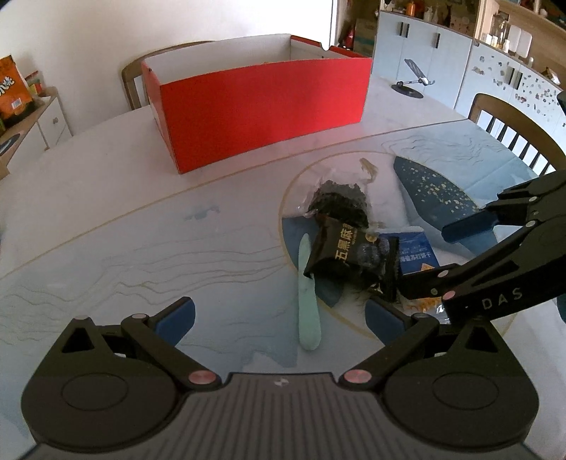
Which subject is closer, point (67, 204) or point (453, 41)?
point (67, 204)

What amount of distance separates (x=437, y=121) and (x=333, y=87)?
26.7cm

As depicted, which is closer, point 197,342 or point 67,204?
point 197,342

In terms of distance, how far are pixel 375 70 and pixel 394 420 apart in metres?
2.918

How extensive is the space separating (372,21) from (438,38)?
30.89 inches

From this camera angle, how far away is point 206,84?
21.8 centimetres

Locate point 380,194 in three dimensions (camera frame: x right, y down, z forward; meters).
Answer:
(0.107, -0.044, 0.266)

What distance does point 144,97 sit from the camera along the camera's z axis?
878 millimetres

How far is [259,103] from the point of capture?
0.266 m

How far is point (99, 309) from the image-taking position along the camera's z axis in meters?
0.173

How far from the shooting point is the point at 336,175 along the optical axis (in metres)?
0.284

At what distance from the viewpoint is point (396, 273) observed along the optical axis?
0.183m

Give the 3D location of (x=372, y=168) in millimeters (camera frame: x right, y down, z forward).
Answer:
(110, -80, 295)

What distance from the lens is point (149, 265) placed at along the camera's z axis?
0.670 ft

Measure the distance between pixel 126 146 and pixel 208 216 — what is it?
219 millimetres

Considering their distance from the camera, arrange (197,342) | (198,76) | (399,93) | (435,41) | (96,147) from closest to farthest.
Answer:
(197,342) < (198,76) < (96,147) < (399,93) < (435,41)

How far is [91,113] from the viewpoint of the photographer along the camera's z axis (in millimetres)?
811

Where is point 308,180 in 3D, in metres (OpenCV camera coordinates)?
(0.030, -0.058, 0.276)

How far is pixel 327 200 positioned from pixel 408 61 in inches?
20.42

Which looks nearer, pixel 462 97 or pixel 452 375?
pixel 452 375

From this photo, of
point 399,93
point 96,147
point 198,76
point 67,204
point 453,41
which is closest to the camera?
point 198,76

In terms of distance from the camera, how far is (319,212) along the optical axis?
21.4 centimetres

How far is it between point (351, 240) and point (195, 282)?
0.121m
